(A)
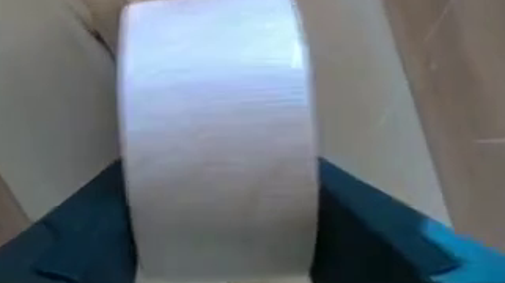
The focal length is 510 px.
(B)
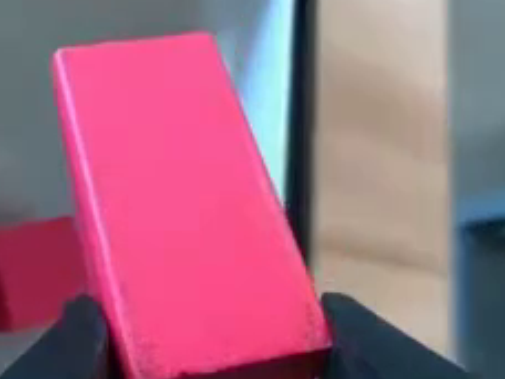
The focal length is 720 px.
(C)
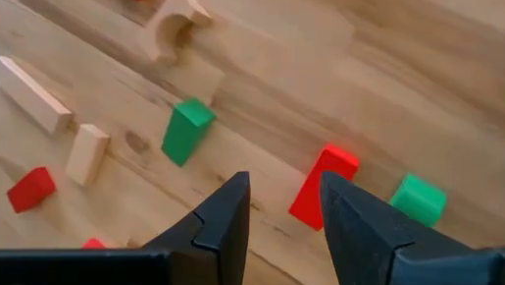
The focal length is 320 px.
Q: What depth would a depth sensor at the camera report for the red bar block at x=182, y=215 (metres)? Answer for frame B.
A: 0.105 meters.
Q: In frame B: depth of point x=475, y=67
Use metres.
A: 1.921 meters.
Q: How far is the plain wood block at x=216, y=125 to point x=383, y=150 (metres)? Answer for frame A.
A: 0.048 meters.
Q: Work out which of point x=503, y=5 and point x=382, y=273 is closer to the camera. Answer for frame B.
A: Point x=382, y=273.
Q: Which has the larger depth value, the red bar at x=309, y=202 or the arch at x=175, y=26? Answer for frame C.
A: The arch.
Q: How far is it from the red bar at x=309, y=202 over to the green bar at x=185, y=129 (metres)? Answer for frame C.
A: 0.127 meters.
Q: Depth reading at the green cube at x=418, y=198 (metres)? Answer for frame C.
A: 0.232 meters.
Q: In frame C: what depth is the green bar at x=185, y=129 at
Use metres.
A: 0.292 meters.
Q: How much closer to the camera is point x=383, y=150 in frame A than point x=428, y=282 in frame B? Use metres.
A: 0.259 meters.
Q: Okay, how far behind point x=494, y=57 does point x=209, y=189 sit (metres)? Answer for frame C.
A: 0.094 meters.
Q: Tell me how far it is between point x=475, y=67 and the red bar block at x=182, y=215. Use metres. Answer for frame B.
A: 1.925 meters.
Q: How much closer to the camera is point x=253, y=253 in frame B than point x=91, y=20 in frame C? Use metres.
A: 0.234 meters.
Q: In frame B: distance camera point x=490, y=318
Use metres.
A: 1.638 meters.
